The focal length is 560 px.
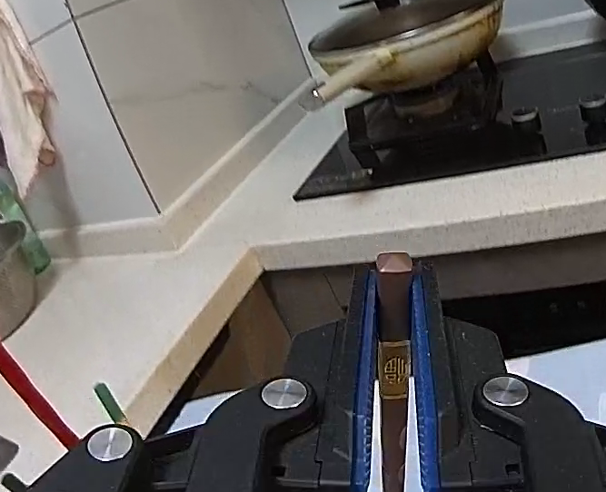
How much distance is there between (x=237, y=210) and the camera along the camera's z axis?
0.855 meters

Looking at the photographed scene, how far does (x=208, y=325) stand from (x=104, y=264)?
0.985 ft

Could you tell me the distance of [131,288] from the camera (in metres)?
0.763

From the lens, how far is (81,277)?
864mm

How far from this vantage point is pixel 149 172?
78.6cm

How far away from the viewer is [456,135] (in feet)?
2.533

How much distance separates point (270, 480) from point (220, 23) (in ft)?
3.223

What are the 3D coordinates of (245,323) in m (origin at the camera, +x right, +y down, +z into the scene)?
(-0.075, 0.101, 0.727)

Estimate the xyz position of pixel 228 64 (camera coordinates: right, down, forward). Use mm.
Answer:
(-139, -316, 964)

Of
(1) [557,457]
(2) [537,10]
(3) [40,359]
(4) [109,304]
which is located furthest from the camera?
(2) [537,10]

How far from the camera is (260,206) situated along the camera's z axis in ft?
2.749

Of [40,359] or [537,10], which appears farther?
[537,10]

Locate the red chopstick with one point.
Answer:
[15, 369]

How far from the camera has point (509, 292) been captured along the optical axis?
2.108 feet

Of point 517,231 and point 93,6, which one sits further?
point 93,6

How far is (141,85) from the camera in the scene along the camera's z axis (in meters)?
0.780

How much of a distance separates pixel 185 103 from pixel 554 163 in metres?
0.560

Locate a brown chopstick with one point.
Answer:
[394,356]

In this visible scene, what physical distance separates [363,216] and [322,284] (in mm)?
116
